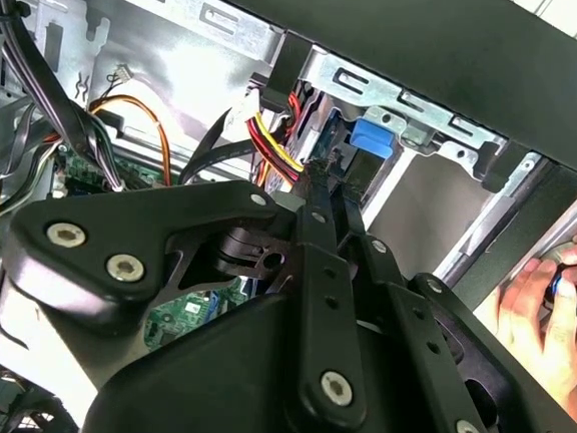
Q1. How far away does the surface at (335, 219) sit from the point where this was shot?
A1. About 14.2 centimetres

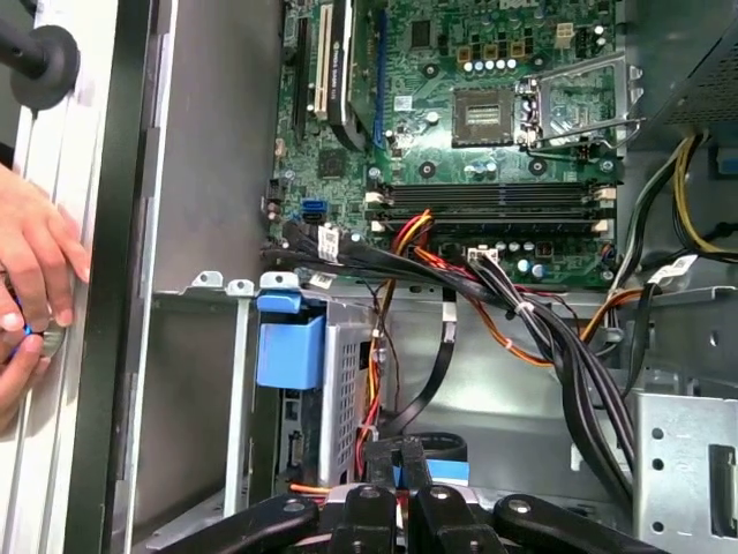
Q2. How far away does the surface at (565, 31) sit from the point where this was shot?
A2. About 30.0 centimetres

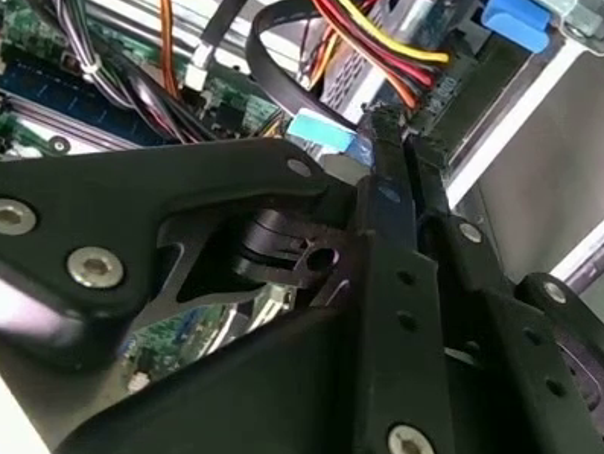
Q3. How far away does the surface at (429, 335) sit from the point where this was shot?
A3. About 8.1 centimetres

